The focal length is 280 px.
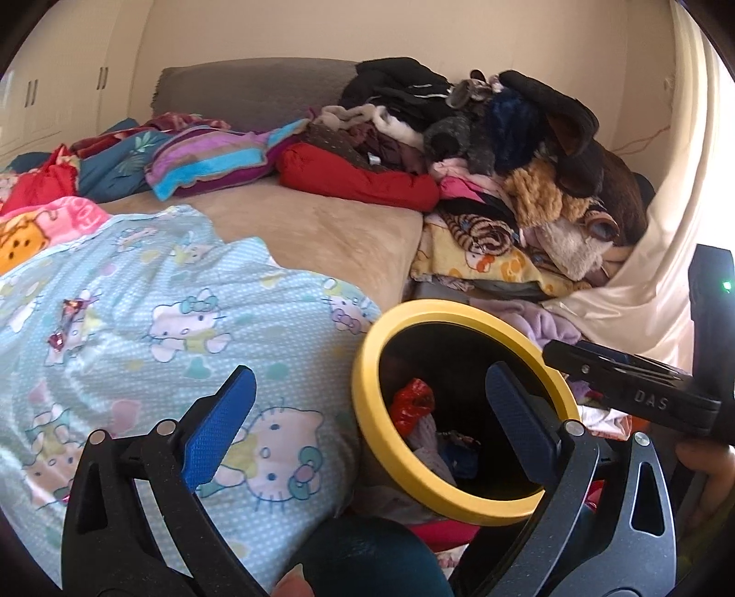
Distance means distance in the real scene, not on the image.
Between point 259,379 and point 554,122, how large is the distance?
3.070ft

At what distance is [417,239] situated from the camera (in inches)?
33.87

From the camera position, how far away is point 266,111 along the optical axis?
1.27 metres

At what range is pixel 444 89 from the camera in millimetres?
803

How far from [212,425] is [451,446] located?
398mm

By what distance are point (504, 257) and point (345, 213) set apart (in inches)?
20.03

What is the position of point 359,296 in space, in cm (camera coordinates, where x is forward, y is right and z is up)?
(40.4, -1.0, -0.5)

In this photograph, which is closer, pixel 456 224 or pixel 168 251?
pixel 168 251

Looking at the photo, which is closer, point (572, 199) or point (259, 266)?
point (259, 266)

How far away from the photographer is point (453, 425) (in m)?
0.40

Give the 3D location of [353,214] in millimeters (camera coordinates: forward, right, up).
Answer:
(690, -34, 196)

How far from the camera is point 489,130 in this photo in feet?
2.39

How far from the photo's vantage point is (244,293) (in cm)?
31.6

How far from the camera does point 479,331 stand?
354mm

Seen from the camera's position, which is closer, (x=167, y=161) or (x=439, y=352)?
(x=439, y=352)

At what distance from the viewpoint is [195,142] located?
23.13 inches

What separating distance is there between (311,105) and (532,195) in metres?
1.18
